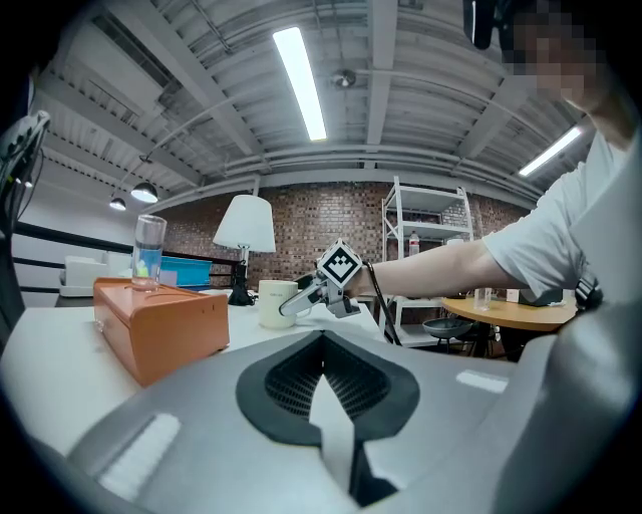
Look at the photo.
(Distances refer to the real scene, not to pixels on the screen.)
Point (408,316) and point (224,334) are 8 feet apart.
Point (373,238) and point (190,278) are 7 feet apart.
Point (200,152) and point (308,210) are 8 feet apart.
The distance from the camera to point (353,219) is 8 feet.
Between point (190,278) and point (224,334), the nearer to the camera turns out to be point (224,334).
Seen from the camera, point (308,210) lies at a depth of 8 feet.
